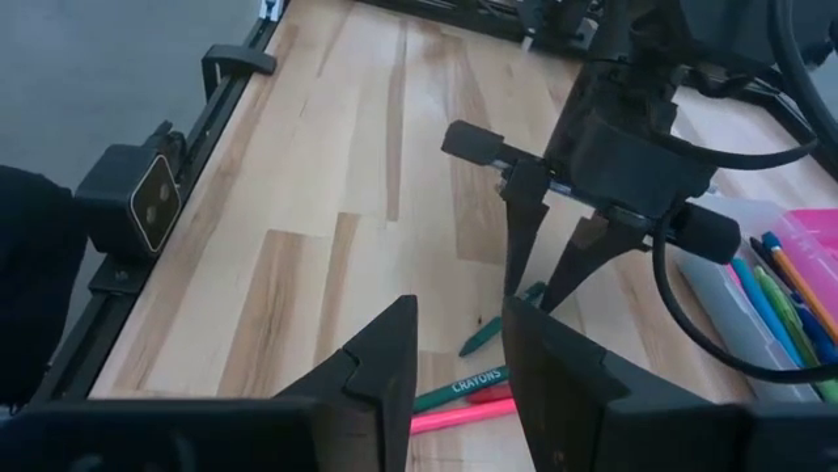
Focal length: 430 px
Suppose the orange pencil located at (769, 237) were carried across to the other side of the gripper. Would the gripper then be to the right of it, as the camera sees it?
yes

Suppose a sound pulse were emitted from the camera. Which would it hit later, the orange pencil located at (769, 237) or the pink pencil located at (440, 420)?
the orange pencil

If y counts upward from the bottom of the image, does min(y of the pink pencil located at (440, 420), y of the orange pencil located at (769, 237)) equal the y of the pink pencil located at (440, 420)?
yes

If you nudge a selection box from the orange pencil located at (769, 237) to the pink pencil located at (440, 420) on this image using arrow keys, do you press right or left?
left

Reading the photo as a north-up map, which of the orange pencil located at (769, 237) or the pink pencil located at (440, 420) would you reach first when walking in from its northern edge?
the orange pencil

